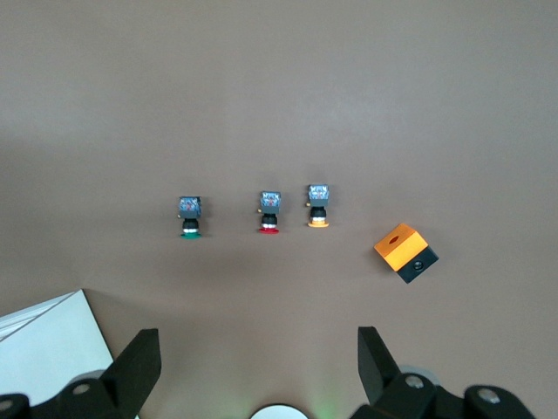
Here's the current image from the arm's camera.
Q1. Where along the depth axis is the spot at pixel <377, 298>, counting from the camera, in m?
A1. Looks like 0.67m.

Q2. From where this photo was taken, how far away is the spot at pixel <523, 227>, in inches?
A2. About 25in from the camera.

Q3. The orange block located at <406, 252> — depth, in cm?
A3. 58cm, roughly.

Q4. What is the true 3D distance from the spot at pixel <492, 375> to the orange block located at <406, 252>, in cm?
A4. That's roughly 37cm.

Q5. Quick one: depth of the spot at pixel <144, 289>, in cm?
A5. 68cm, roughly.

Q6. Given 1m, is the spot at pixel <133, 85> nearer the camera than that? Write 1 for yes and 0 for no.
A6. 1

